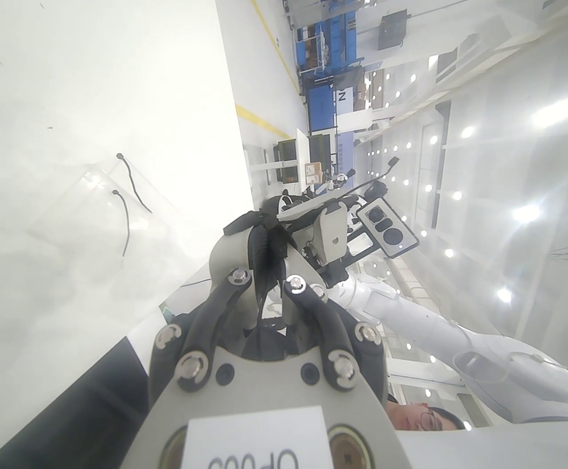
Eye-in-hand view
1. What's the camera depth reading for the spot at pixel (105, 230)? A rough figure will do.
227mm
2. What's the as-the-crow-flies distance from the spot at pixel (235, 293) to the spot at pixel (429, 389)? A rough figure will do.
5501mm
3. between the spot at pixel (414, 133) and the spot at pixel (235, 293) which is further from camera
The spot at pixel (414, 133)
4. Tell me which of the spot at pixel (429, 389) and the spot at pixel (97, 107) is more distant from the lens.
The spot at pixel (429, 389)
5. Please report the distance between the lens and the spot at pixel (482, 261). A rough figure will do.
3718mm
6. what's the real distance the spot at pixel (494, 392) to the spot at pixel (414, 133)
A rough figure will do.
6896mm
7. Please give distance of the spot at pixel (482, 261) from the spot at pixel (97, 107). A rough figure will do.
5450mm
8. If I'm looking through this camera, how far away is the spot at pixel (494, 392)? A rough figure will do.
371mm
